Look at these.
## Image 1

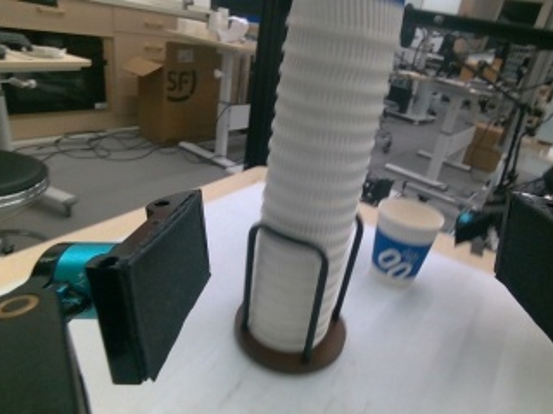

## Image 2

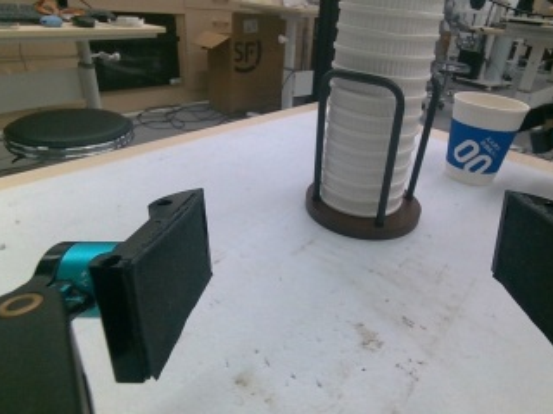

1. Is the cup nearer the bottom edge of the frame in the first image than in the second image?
yes
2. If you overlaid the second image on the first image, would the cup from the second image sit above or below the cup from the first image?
above
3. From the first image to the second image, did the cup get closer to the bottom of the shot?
no
